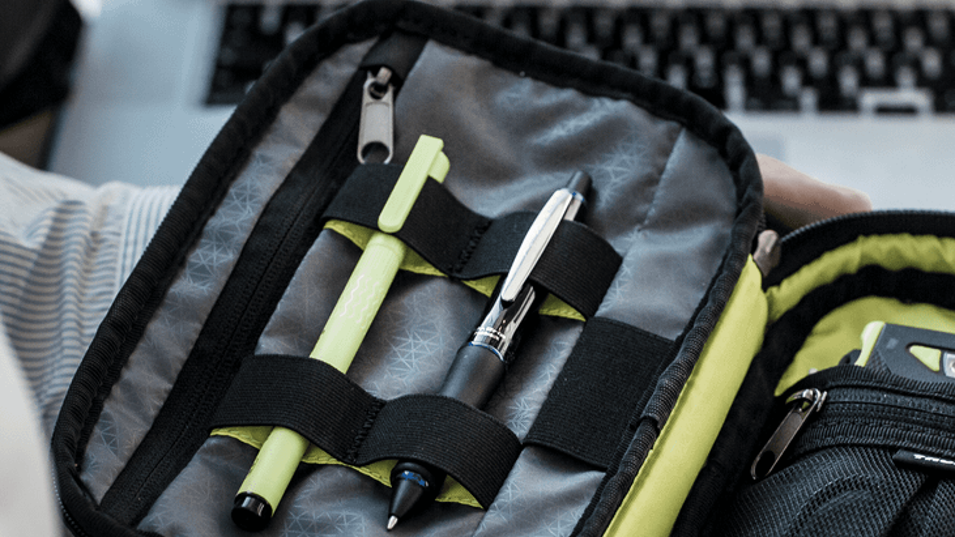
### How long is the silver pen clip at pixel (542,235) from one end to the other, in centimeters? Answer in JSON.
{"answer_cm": 4.3}

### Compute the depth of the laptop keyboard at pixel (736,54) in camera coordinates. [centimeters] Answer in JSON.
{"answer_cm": 76.4}

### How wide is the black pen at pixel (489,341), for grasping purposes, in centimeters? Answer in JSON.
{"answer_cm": 1.1}

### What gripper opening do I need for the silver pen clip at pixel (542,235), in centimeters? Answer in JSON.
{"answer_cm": 0.7}

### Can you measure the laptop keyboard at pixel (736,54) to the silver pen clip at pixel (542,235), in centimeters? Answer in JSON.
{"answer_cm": 20.8}

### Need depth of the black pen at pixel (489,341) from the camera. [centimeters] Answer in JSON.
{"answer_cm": 56.7}

